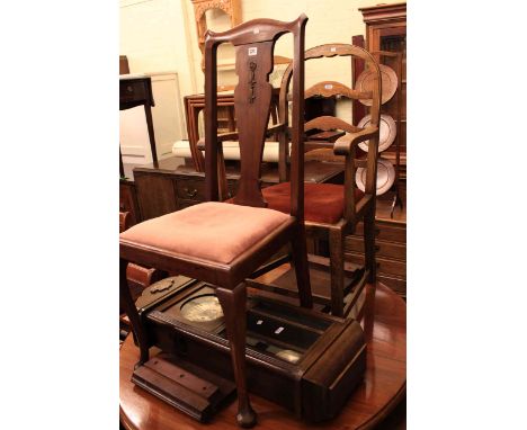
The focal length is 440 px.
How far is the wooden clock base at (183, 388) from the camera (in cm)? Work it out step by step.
Edges: (136, 365), (223, 406)
Real size ≈ 29.0 cm
Size in the image = √((223 - 136)² + (406 - 365)²) = 96 px
Distance from the camera = focal length × real size / size in the image = 440 × 29.0 / 96 = 132.9 cm
